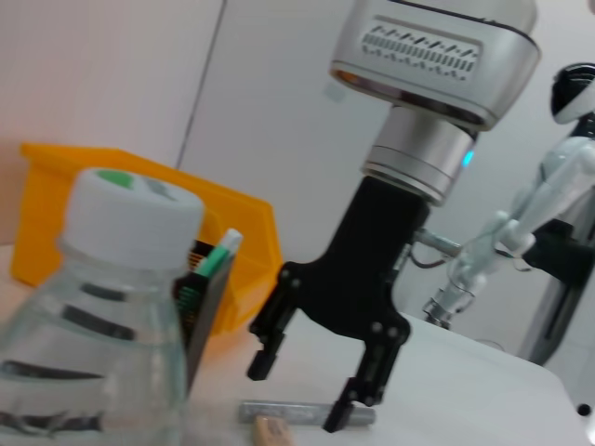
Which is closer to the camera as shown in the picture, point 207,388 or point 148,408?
point 148,408

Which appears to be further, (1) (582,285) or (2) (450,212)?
(2) (450,212)

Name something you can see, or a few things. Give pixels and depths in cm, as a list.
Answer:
- pen holder (206,312): 34.4 cm
- knife (298,412): 40.5 cm
- green-and-white stick (218,255): 34.7 cm
- eraser (269,429): 36.8 cm

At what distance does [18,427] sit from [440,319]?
1.87 m

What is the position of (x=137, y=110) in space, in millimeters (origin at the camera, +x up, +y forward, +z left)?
(144, 710, 192)

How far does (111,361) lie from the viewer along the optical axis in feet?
0.45

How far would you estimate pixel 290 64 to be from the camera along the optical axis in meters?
0.82

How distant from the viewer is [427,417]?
1.594ft

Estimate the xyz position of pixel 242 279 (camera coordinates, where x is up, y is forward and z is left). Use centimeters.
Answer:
(-5.2, 54.8, 4.7)

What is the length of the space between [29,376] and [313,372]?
0.39 m

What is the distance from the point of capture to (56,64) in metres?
0.55

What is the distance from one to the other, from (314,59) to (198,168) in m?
0.24

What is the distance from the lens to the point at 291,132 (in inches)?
32.61

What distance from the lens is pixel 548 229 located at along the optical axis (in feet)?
6.11

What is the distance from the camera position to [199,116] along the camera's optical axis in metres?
0.86

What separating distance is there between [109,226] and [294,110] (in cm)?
71.8

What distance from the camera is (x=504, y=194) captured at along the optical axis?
236.9cm

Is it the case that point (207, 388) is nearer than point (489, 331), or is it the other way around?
point (207, 388)
